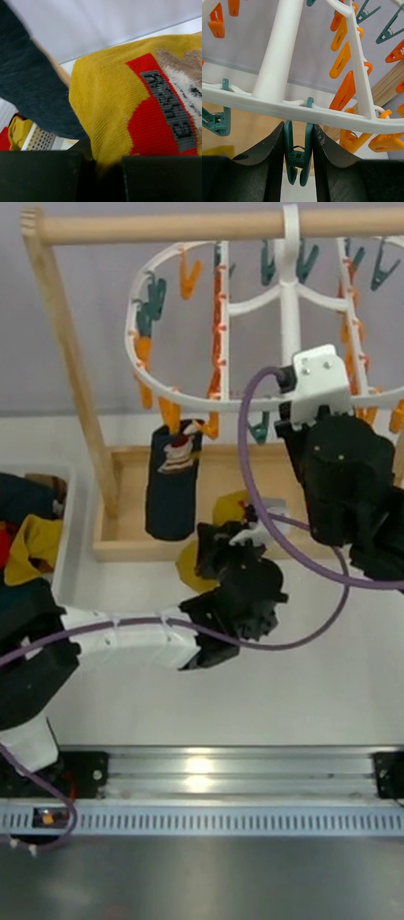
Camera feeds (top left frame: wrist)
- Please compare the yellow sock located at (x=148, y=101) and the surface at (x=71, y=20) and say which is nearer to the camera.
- the yellow sock located at (x=148, y=101)
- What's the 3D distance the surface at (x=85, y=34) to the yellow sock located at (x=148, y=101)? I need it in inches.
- 24.0 inches
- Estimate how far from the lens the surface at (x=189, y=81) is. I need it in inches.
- 3.0 inches
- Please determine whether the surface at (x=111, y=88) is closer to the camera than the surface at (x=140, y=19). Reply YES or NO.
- YES
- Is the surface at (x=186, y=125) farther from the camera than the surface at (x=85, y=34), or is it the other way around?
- the surface at (x=85, y=34)
